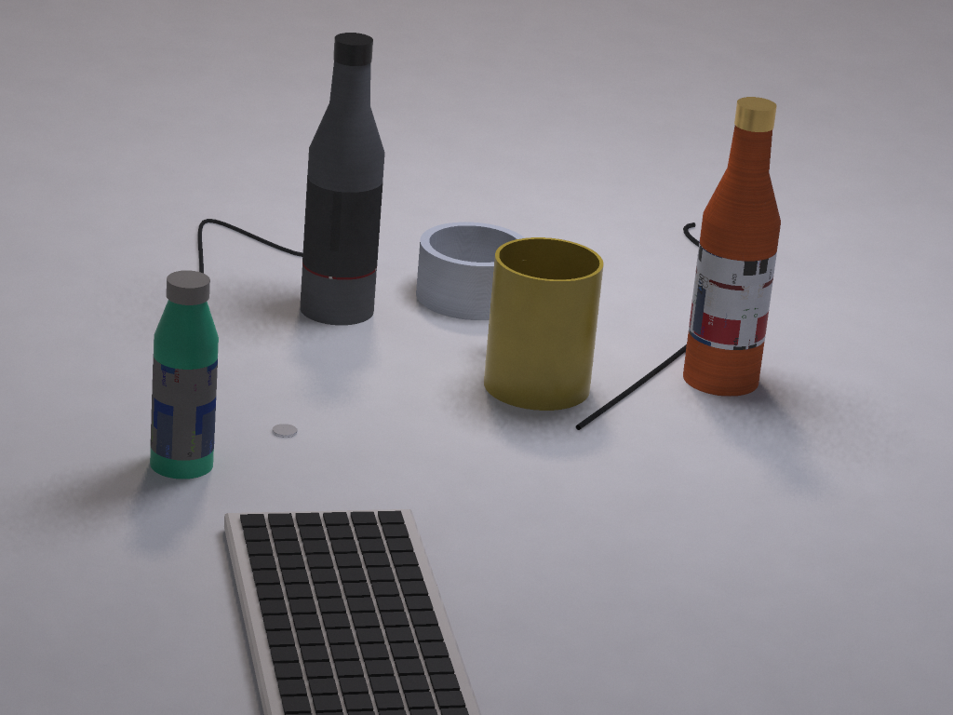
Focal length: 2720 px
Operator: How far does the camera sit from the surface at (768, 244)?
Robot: 2.07 m
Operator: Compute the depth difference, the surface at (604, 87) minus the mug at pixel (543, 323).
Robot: 0.70 m
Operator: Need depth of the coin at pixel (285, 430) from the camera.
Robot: 2.00 m
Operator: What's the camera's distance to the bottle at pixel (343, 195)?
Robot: 2.13 m
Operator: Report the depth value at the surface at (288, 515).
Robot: 1.86 m
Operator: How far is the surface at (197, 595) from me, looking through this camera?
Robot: 1.78 m
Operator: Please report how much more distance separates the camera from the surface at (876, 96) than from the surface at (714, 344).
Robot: 0.68 m
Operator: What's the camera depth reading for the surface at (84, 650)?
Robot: 1.71 m
